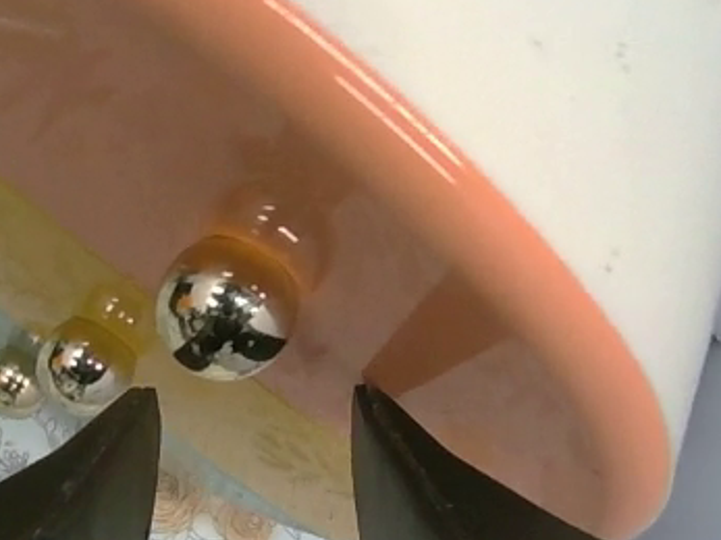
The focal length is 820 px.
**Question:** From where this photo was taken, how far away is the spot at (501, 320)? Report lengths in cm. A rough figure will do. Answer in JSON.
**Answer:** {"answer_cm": 12}

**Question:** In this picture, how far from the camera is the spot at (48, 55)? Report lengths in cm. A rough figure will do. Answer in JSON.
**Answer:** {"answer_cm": 11}

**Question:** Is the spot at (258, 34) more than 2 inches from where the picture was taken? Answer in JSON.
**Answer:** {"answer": true}

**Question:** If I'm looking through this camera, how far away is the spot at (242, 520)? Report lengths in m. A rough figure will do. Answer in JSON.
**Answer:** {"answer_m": 0.35}

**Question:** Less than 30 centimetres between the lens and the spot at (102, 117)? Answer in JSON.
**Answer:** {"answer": true}

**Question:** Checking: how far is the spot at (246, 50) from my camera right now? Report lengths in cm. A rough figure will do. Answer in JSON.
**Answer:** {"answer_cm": 10}

